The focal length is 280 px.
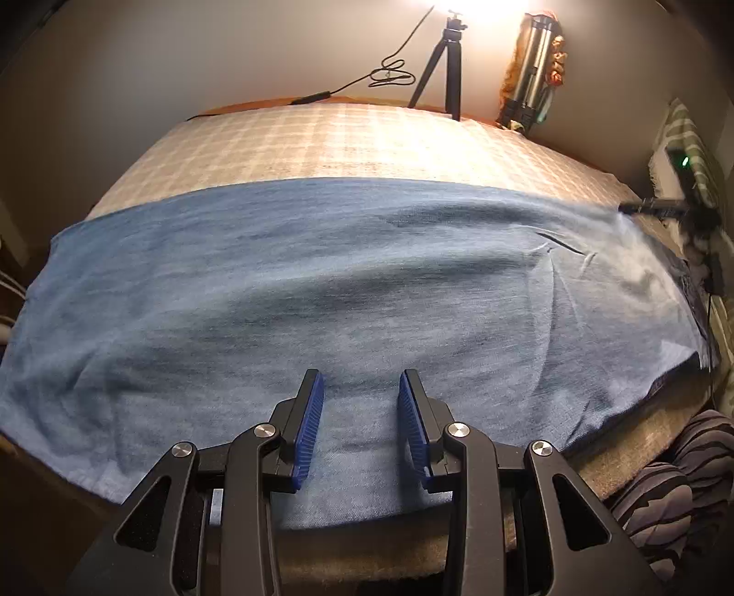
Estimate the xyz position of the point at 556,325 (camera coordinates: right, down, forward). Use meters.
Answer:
(0.125, 0.012, 0.148)

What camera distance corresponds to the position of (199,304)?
13.0cm

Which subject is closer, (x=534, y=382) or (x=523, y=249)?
(x=534, y=382)

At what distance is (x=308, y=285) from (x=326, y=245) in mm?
33

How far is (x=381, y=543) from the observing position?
8.4 centimetres

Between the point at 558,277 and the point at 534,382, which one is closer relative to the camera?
the point at 534,382

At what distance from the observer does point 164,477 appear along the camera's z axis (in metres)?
0.049

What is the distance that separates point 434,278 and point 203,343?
0.128m

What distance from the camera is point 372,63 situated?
398 millimetres

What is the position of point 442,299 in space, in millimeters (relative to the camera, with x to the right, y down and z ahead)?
(44, -4, 151)

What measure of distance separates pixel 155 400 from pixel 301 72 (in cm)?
59.0

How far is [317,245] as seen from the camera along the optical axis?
16.3cm

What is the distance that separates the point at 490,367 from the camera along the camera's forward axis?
0.426 feet

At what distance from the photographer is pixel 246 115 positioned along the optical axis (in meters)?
0.351

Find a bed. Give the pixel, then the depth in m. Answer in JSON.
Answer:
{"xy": [367, 138], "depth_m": 0.295}

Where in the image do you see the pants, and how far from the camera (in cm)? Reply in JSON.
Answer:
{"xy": [348, 293], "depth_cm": 14.5}

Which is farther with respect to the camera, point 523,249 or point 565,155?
point 565,155

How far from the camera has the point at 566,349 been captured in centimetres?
13.8

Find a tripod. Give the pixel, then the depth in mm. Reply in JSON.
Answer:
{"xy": [454, 73], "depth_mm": 339}

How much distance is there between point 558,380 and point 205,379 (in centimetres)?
18.3

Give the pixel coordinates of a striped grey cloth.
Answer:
[665,494]
